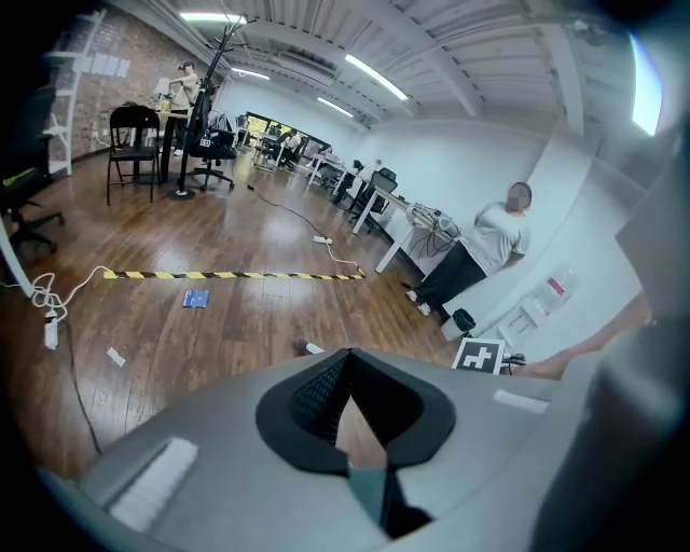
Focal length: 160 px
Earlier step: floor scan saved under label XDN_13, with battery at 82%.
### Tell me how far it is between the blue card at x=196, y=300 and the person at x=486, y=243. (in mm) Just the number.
1937

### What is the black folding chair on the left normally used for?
Sitting on

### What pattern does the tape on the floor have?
Yellow and black stripes

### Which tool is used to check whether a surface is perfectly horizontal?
A spirit level

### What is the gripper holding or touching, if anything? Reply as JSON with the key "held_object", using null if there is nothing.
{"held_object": null}

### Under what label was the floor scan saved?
XDN_13

